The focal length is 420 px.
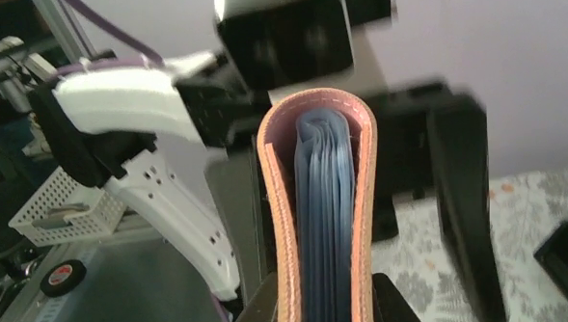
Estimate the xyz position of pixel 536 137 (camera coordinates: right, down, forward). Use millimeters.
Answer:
(461, -43, 709)

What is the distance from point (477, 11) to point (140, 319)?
2.396ft

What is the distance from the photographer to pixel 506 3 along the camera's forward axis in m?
0.582

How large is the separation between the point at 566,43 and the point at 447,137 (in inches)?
24.84

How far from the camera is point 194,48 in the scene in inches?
26.67

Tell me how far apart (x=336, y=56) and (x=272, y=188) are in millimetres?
87

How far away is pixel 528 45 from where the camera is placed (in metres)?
0.614

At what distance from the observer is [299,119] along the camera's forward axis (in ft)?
0.308

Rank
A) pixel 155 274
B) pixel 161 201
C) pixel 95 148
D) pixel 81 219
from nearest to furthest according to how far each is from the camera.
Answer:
pixel 95 148 < pixel 161 201 < pixel 155 274 < pixel 81 219

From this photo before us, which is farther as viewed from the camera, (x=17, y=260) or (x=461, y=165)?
(x=17, y=260)

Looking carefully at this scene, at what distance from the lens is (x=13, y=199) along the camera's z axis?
2.011 meters

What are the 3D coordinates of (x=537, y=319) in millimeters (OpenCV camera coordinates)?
(328, 205, 508)

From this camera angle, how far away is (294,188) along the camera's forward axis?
0.089 metres

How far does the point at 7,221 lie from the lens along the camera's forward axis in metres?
1.865

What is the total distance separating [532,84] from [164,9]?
0.609 metres

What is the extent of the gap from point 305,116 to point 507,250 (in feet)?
2.054

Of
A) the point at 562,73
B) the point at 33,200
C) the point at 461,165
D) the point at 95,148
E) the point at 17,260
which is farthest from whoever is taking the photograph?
the point at 17,260

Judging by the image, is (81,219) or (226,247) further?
(81,219)

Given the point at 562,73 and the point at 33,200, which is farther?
the point at 33,200

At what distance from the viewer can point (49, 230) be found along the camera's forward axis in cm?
92.8

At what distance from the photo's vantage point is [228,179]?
0.511ft

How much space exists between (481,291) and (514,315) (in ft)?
1.650

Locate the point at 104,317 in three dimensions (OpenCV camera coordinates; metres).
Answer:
(-0.303, 0.266, 0.744)
